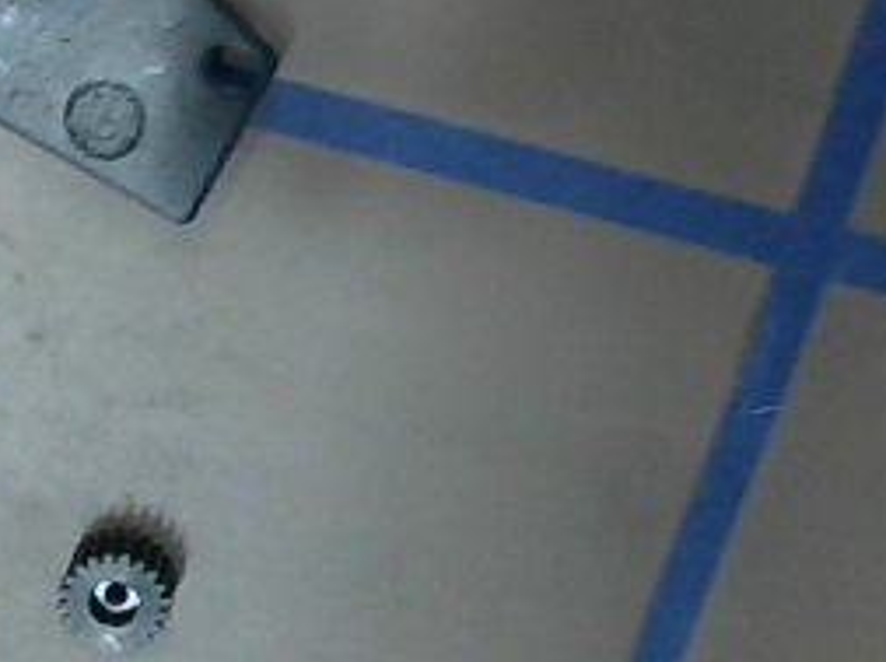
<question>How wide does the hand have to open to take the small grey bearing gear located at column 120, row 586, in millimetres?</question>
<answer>21 millimetres</answer>
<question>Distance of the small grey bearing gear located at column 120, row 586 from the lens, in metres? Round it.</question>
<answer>It's about 0.31 metres away.</answer>
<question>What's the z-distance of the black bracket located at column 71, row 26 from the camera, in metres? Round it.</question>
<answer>That's 0.28 metres.</answer>
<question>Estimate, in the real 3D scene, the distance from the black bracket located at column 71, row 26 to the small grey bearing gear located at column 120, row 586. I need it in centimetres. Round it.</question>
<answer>roughly 11 centimetres</answer>
